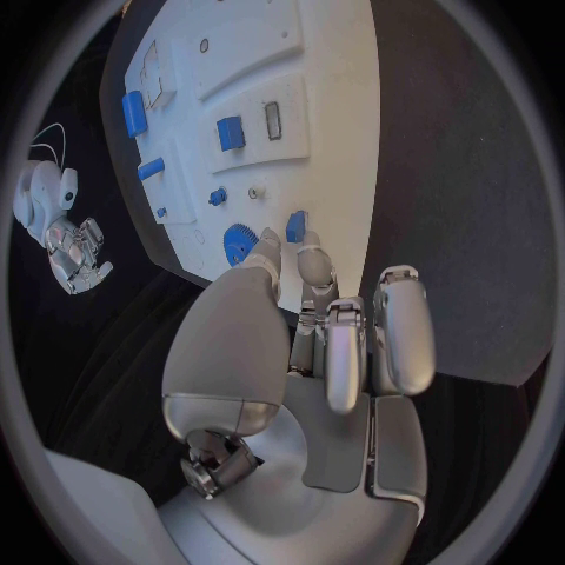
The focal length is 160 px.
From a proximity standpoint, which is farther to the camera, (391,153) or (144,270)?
(144,270)

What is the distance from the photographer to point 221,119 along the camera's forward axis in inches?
3.96

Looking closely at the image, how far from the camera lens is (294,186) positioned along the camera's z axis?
0.13 metres

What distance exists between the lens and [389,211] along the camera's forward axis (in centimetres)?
11.0

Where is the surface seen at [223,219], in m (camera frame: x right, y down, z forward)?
(-0.078, -0.066, 0.195)

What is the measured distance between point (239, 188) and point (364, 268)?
145 mm

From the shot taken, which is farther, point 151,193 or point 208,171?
point 151,193

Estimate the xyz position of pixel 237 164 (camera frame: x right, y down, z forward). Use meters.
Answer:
(-0.044, -0.091, 0.135)

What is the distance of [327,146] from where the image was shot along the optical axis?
4.01 inches

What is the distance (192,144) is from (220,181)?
5.6 cm

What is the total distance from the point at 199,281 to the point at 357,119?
0.36m

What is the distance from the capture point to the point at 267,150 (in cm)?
11.6

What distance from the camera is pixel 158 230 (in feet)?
1.03

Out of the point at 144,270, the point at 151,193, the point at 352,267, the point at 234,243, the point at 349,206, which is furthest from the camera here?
the point at 144,270

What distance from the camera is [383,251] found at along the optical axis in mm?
130

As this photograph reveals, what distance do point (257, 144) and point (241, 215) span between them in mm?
74

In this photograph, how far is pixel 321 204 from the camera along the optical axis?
131mm

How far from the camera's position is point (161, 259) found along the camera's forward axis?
0.41m

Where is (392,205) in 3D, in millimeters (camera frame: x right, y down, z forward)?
(87, -50, 106)

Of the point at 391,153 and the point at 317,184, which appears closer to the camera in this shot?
the point at 391,153

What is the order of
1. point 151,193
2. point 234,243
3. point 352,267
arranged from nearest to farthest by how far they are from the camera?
point 352,267, point 234,243, point 151,193

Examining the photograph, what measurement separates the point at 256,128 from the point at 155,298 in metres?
0.95

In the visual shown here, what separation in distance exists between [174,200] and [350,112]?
0.24 meters
